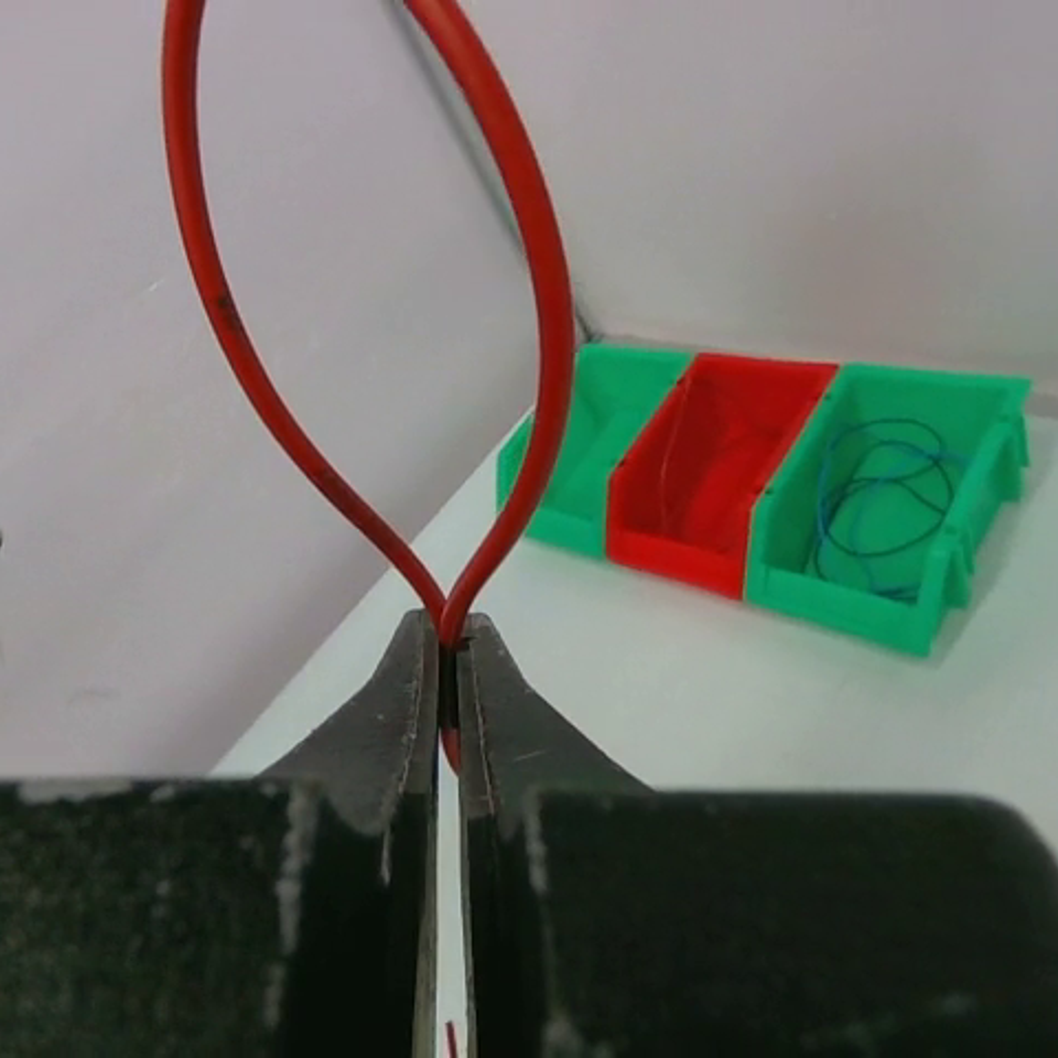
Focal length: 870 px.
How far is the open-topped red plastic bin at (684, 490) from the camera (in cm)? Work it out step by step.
Physical size ~ 18.2 cm
Opposite edges: (660, 575), (750, 359)
Apparent size = sqrt((750 - 660)**2 + (575 - 359)**2) = 234 px
Distance = focal length * physical size / apparent size = 870 * 18.2 / 234 = 67.7 cm
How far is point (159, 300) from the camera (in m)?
0.680
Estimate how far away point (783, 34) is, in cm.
54.0
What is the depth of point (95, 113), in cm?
61.3
